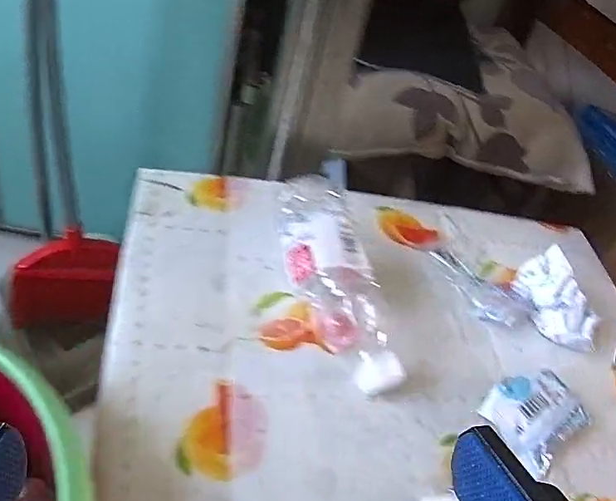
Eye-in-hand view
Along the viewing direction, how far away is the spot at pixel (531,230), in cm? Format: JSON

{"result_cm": 57.9}

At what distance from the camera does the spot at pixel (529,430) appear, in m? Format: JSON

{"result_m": 0.336}

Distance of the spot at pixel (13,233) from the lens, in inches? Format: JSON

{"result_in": 37.3}

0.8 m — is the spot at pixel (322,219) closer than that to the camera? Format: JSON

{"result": true}

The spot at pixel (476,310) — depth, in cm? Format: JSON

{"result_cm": 45.1}

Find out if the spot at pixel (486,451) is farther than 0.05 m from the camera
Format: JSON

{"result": true}

